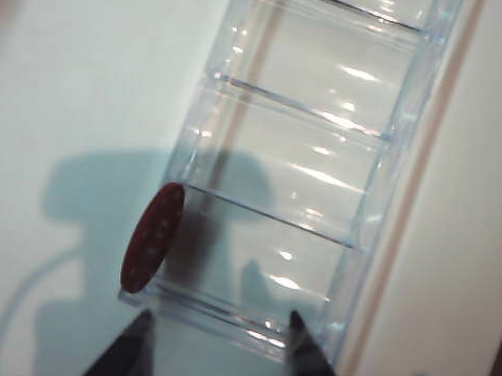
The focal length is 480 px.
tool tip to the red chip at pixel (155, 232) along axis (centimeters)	6
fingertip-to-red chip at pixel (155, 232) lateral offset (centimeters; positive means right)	-3
